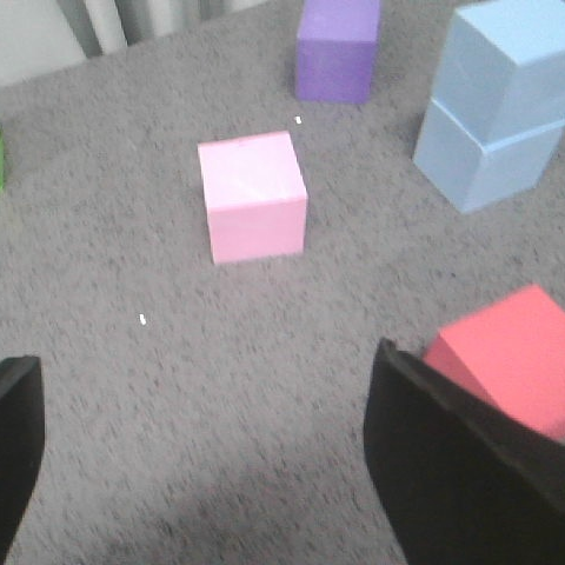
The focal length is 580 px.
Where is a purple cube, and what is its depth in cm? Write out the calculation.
Pixel: (338, 30)
Endpoints: (298, 47), (376, 52)
Size in pixels = √((376 - 298)² + (52 - 47)²) = 78 px
Physical size ≈ 5.8 cm
Distance from the camera = focal length · physical size / size in pixels = 580 · 5.8 / 78 = 43.1 cm
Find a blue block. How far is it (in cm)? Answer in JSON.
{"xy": [477, 175], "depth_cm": 37.3}
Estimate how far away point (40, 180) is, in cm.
46.6
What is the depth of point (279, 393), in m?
0.34
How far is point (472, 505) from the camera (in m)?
0.08
